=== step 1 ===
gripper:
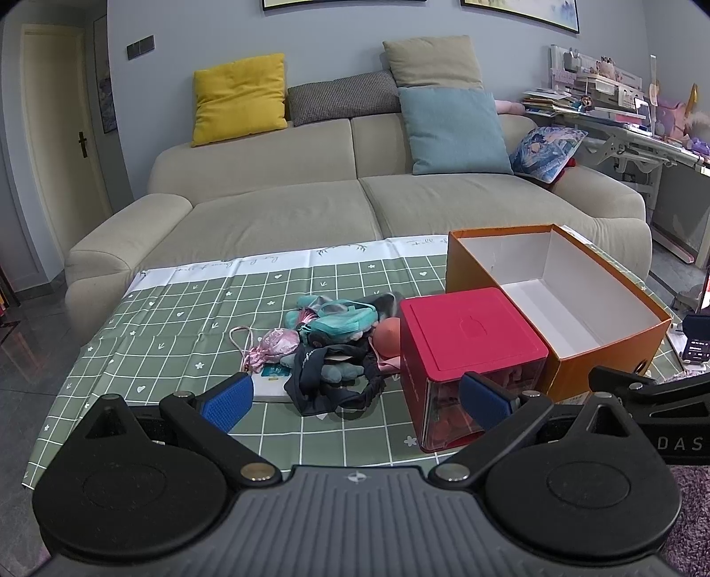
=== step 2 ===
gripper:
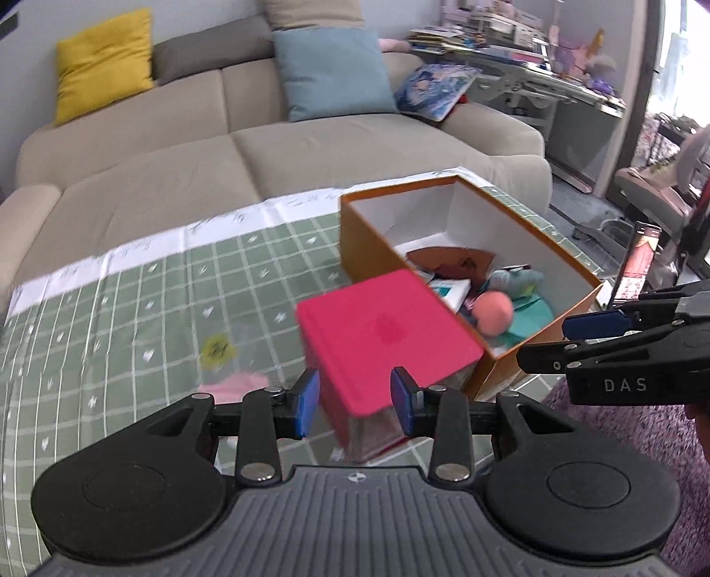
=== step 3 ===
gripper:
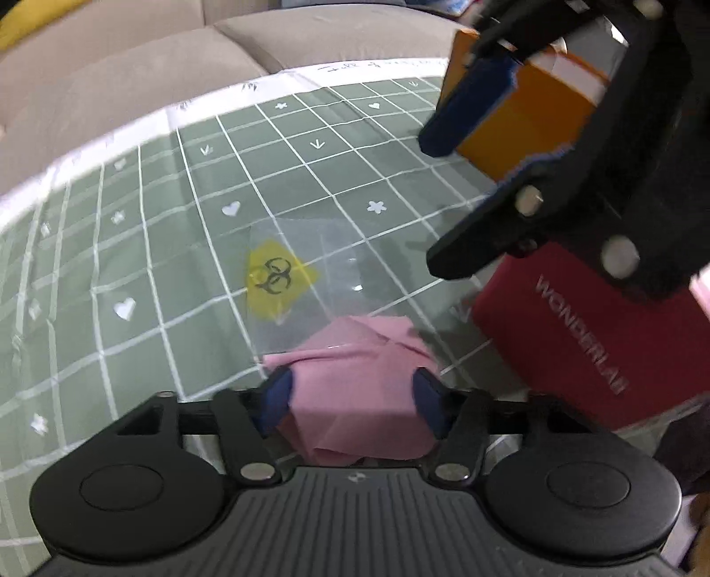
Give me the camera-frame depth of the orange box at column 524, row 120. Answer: 201 mm, roughly.
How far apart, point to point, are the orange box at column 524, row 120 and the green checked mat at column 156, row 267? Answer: Just about 284 mm.
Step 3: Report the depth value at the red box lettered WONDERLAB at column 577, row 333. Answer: Somewhere near 122 mm.
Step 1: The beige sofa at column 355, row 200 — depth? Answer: 997 mm, roughly.
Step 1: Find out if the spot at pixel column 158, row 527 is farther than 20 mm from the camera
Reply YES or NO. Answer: YES.
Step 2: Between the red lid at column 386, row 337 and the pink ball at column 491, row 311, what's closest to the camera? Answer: The red lid, I think.
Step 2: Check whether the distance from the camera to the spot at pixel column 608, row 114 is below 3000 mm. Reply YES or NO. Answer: YES.
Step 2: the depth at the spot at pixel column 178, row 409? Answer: Its depth is about 81 mm.
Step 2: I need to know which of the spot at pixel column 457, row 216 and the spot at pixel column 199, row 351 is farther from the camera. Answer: The spot at pixel column 457, row 216 is deeper.
